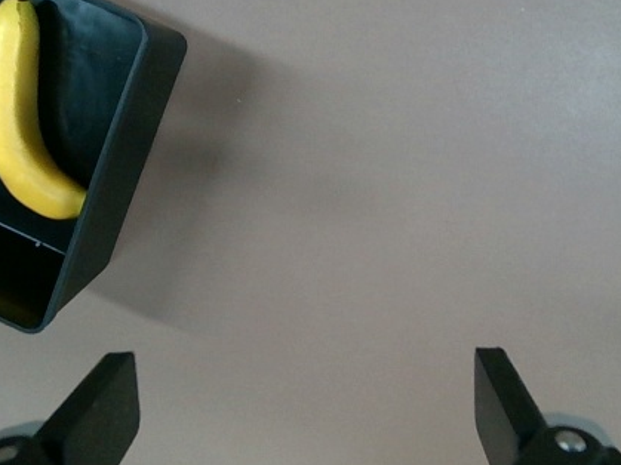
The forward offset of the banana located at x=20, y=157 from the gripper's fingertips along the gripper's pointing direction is 29.4 centimetres.
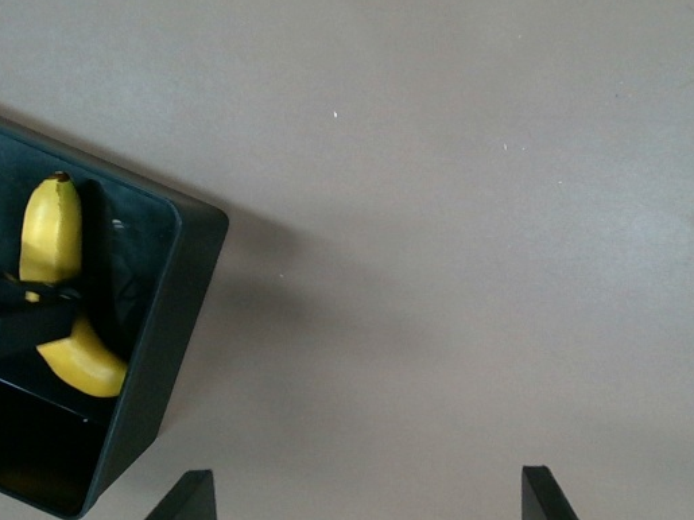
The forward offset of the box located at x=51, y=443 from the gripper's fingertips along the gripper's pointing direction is 25.1 centimetres.
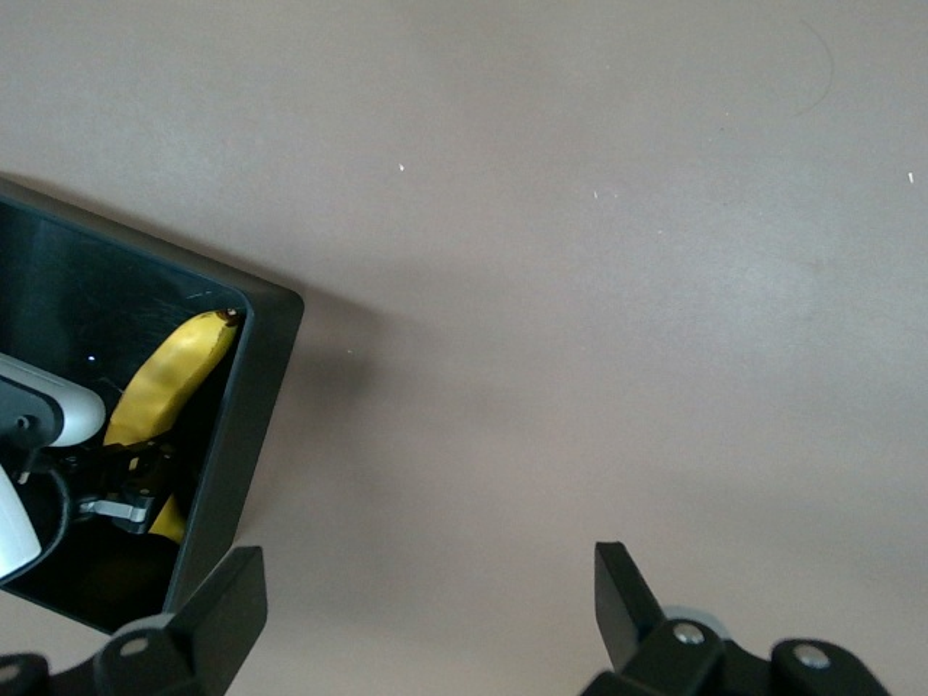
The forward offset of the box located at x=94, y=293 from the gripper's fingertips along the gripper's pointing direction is 27.6 centimetres.
